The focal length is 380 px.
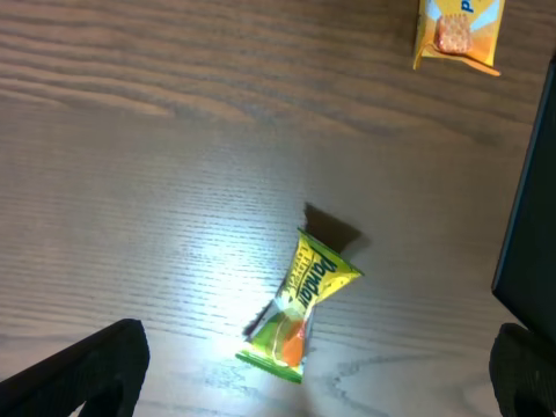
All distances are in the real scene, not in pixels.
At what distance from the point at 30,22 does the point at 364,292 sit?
1.006ft

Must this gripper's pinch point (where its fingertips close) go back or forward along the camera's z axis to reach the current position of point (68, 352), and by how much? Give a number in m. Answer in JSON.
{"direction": "back", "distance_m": 0.017}

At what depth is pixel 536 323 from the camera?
0.777 feet

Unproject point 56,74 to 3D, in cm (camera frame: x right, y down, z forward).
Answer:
(-15.3, -9.3, 27.7)

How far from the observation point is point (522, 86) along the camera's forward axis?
25.4 cm

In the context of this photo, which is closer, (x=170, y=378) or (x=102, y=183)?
(x=102, y=183)

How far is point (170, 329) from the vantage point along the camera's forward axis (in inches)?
12.57

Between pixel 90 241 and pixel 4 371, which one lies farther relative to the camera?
pixel 4 371

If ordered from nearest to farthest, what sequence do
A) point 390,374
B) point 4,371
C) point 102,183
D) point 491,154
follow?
point 491,154, point 102,183, point 390,374, point 4,371

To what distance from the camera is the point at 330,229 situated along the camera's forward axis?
0.290 metres

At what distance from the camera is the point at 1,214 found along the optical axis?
0.305 metres

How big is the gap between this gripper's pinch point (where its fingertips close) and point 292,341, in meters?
0.196

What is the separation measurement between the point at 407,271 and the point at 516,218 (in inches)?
3.67

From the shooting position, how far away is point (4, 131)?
289 millimetres

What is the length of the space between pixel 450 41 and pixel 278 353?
250mm

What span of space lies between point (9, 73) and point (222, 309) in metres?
0.228

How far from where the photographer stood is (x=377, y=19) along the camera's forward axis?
25.1 centimetres

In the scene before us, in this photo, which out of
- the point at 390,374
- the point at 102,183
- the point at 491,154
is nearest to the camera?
the point at 491,154

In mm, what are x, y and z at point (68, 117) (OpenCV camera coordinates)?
(-148, -65, 283)

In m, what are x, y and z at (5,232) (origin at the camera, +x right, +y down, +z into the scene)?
(-0.208, 0.018, 0.308)

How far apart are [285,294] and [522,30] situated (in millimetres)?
255

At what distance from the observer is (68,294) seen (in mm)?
318

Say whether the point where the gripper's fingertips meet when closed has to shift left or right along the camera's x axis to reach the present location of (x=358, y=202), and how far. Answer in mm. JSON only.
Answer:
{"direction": "right", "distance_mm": 53}

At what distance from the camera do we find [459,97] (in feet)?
0.850

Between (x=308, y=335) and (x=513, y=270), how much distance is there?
17.0 centimetres

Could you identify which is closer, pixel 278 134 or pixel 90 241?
pixel 278 134

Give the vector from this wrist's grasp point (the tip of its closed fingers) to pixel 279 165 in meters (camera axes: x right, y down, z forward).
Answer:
(-0.007, -0.066, 0.186)
